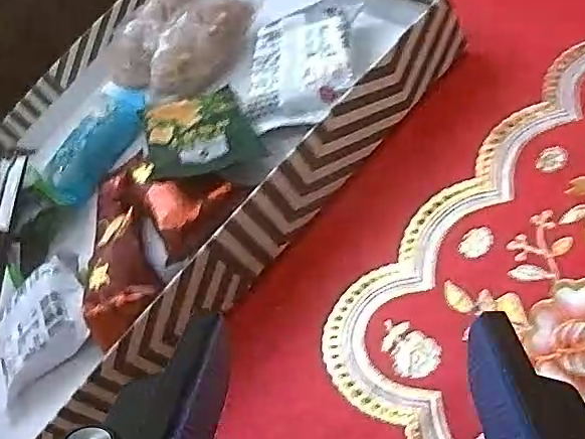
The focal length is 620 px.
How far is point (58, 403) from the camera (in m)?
0.26
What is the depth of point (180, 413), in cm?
8.6
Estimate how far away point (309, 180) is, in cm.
24.6
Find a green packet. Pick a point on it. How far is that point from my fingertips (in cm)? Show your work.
Where the fingertips would meet: at (351, 351), depth ≈ 12.9 cm
Green packet: at (194, 137), depth ≈ 27.1 cm
Forward = object depth - fingertip depth = 27.1 - 12.9 = 14.2 cm
Right of the fingertips ≈ -6.9 cm
Down from the fingertips ≈ -5.6 cm
Distance = sqrt(forward^2 + right^2 + down^2) = sqrt(14.2^2 + (-6.9)^2 + (-5.6)^2) = 16.8 cm
